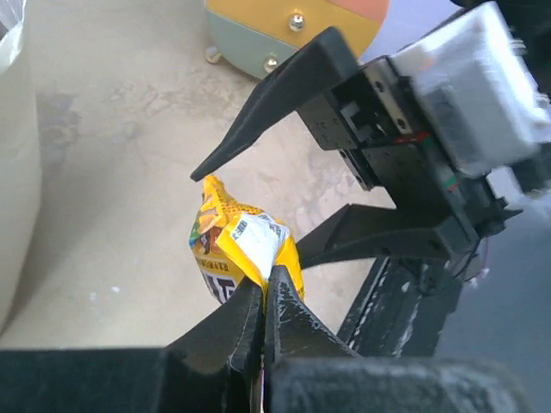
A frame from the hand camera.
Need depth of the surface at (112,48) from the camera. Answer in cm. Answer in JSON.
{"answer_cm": 56.3}
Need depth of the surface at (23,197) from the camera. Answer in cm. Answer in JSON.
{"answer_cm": 26.8}
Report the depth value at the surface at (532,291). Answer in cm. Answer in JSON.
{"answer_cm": 69.4}
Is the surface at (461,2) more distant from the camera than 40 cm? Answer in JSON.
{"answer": false}
